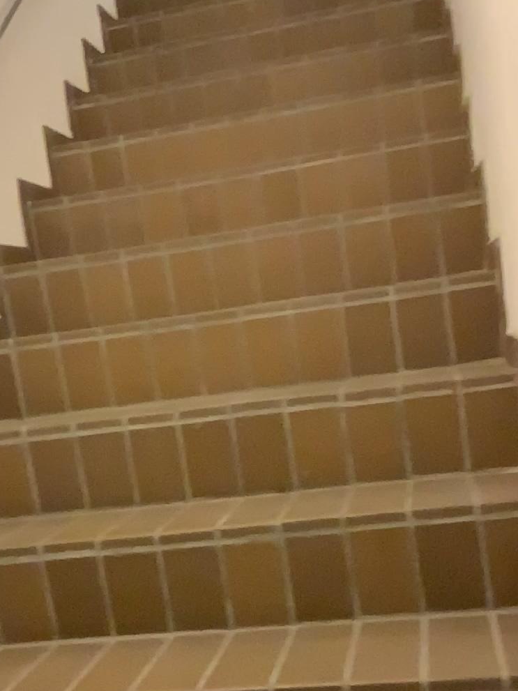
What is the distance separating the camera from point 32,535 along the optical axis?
1.98 m

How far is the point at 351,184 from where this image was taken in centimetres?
287

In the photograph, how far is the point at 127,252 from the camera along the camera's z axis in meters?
2.83

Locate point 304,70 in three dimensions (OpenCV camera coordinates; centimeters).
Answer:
(14, -85, 354)

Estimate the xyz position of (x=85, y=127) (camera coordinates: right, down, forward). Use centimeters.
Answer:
(-54, -67, 348)

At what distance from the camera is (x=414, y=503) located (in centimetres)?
185

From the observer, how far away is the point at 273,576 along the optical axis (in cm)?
186

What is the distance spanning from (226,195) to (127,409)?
89 cm

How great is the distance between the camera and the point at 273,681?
1593mm

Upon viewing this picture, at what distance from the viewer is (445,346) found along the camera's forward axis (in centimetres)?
227

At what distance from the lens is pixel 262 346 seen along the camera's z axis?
2414 millimetres

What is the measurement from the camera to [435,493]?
1875 mm

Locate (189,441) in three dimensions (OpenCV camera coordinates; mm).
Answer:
(-133, 184, 2152)
